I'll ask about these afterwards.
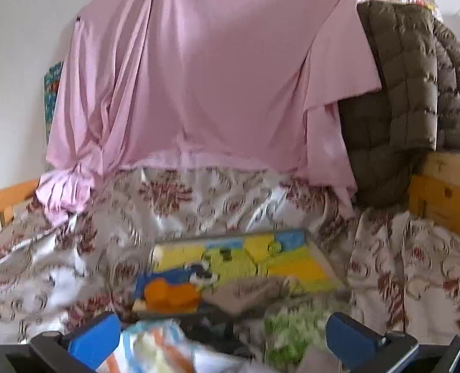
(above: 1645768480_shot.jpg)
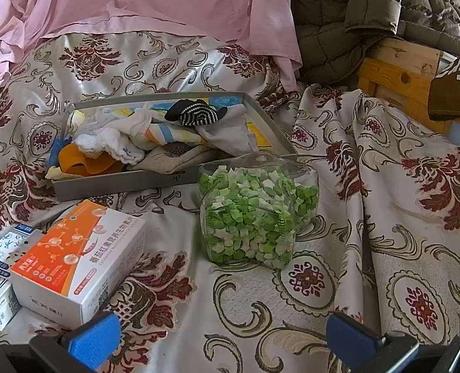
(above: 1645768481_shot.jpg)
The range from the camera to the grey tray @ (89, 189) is 40.5 cm.
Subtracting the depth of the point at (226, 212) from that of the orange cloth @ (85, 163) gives 8.5 cm.
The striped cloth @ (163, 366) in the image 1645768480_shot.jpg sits 29.1 cm from the camera.
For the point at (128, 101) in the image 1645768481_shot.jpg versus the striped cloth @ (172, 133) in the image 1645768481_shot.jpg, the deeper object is the point at (128, 101) in the image 1645768481_shot.jpg.
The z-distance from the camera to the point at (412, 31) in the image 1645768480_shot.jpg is 73.2 cm.
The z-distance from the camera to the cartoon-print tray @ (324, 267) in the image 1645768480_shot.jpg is 60.6 cm.
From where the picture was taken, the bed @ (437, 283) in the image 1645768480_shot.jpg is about 42.3 cm away.
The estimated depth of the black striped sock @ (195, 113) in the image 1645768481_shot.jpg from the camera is 41.6 cm.
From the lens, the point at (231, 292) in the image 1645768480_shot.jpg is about 47.7 cm away.
